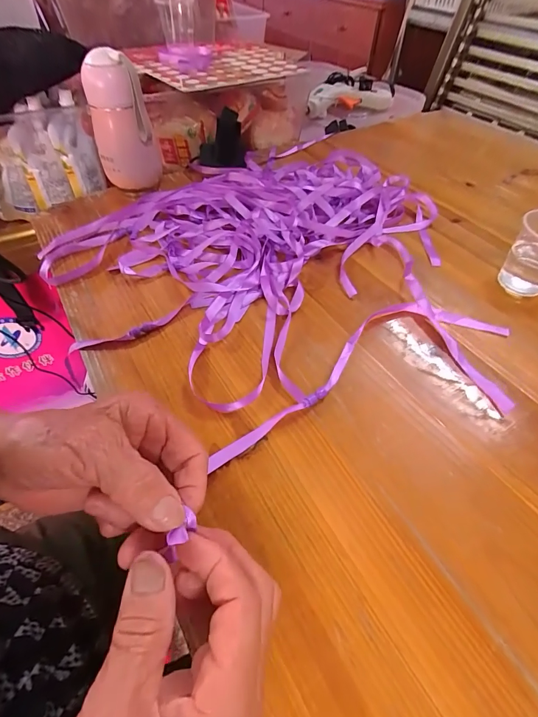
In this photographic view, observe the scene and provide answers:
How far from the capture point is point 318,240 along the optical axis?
15.72 inches

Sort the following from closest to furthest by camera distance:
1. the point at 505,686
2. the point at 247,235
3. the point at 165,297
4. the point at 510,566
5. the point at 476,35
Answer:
the point at 505,686
the point at 510,566
the point at 165,297
the point at 247,235
the point at 476,35

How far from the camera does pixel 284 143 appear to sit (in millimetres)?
623

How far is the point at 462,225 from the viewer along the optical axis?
457mm

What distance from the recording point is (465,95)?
4.664ft

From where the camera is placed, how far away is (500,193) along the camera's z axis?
511 millimetres

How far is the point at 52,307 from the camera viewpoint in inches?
23.32

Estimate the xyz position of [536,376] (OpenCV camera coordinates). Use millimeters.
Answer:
(233, 16, 305)

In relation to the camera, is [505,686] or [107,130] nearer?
[505,686]

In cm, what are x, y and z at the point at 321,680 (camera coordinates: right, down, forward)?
(2.8, 16.9, 18.4)

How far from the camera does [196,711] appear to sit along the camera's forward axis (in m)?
0.124

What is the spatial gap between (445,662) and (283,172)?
20.30 inches

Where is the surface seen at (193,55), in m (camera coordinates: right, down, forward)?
(-0.127, -0.514, 0.593)

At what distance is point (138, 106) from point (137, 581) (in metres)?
0.466

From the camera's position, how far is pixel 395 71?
5.743 feet

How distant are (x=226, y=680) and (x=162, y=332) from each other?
0.872 feet

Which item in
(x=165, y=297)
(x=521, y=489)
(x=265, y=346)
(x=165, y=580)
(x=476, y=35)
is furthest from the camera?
(x=476, y=35)

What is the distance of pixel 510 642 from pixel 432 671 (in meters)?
0.047

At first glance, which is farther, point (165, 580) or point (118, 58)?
point (118, 58)

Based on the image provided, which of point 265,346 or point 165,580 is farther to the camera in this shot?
point 265,346

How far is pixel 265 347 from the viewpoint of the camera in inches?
12.50

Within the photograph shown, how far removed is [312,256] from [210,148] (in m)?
0.276

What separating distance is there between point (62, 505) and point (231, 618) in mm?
114
